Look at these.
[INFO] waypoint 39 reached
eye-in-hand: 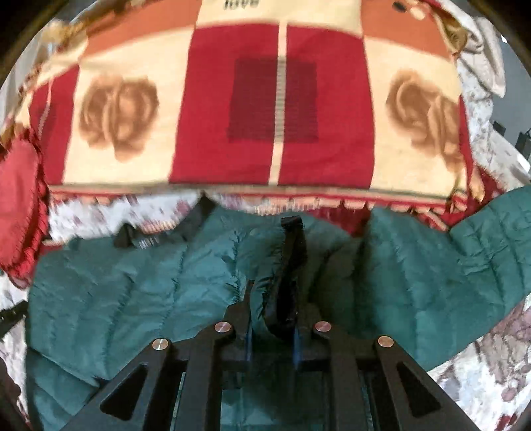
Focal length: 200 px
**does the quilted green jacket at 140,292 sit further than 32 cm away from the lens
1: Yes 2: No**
2: No

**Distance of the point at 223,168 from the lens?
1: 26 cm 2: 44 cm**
1: 26 cm

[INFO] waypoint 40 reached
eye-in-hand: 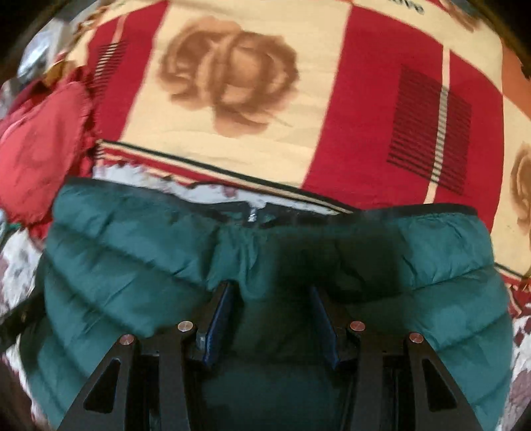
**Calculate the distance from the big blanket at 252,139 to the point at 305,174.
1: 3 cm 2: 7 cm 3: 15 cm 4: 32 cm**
2: 7 cm

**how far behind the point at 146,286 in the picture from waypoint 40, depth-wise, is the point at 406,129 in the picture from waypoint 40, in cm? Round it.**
4 cm

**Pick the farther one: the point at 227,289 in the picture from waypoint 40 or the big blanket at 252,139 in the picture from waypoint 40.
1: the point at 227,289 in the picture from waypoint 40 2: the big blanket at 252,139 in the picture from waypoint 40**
2: the big blanket at 252,139 in the picture from waypoint 40

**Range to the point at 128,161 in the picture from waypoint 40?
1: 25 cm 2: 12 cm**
1: 25 cm

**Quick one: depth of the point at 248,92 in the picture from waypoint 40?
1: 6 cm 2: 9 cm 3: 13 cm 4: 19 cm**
4: 19 cm

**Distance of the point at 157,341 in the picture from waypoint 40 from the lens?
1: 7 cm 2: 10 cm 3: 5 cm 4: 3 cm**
1: 7 cm

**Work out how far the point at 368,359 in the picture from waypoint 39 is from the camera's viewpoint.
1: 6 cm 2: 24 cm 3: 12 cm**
1: 6 cm

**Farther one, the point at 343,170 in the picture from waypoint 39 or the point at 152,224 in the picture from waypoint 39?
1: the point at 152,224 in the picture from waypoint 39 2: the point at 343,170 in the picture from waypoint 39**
1: the point at 152,224 in the picture from waypoint 39

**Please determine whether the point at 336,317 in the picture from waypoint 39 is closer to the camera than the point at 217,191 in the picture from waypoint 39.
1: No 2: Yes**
2: Yes

